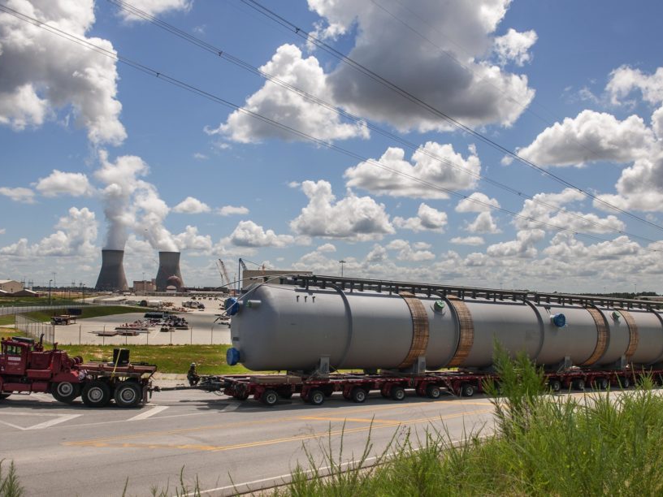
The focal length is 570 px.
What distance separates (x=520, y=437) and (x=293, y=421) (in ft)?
45.0

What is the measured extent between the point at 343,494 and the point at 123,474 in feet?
28.9

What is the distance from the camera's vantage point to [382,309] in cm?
2480

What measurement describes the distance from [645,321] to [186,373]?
28076 millimetres

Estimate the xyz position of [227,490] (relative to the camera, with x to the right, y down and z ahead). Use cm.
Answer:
(-204, 474, 1123)

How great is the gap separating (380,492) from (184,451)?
10.4m

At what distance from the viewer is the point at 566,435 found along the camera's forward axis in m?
5.17

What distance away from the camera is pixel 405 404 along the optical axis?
23.5 metres

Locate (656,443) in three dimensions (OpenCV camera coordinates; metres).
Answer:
(2.96, 1.78, 5.15)

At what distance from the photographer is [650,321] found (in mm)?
35233

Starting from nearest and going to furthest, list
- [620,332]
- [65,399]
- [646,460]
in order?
[646,460], [65,399], [620,332]

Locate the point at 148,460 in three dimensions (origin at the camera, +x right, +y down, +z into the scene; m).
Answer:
(-4.24, 4.94, 13.37)

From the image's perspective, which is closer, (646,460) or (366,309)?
(646,460)

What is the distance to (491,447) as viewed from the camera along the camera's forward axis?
677 centimetres

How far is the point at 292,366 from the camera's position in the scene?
76.9ft

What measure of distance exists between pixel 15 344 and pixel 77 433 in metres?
7.16

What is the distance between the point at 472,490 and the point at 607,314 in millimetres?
30997

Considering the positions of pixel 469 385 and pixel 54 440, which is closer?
pixel 54 440

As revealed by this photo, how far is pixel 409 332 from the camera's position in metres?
25.2

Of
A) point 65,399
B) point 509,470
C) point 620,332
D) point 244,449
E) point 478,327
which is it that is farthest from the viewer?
point 620,332

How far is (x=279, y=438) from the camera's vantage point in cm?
1602

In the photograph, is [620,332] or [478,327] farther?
[620,332]

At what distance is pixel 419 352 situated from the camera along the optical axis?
84.3 ft
